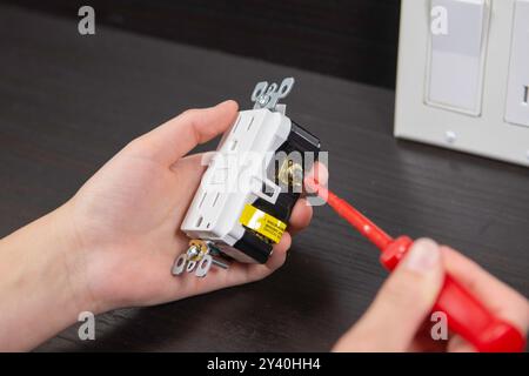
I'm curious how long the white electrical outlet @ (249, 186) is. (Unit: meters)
0.107m
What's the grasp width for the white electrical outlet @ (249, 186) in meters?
0.046m
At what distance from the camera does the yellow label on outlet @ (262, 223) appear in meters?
0.763m
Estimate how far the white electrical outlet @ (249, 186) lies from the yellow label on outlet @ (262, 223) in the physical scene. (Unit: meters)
0.021m
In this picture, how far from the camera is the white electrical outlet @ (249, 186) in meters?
0.755m
